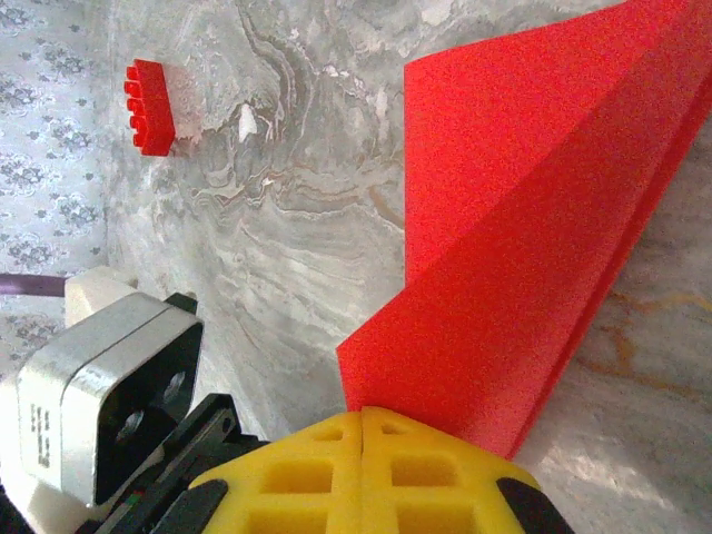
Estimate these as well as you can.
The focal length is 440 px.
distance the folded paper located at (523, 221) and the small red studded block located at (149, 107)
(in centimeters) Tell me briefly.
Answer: It's about 31.2 cm.
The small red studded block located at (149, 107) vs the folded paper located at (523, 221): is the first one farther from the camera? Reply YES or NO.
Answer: YES
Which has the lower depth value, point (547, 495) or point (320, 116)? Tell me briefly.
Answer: Point (547, 495), it seems.
